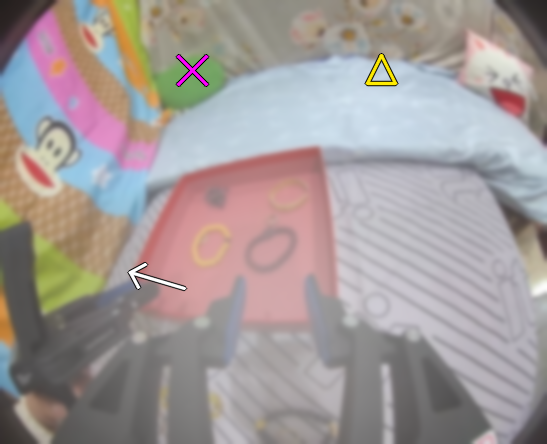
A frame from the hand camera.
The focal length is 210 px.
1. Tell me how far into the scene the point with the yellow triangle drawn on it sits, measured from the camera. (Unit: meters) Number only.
0.575
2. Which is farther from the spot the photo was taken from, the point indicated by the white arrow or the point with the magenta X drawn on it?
point with the magenta X drawn on it
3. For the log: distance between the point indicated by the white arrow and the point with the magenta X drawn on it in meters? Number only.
0.929
